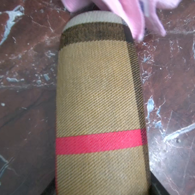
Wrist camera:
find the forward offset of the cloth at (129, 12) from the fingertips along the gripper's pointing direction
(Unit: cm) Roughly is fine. 7 cm
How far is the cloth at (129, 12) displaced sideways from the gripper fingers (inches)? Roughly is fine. 1 in right
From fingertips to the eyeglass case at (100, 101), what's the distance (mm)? 57 mm
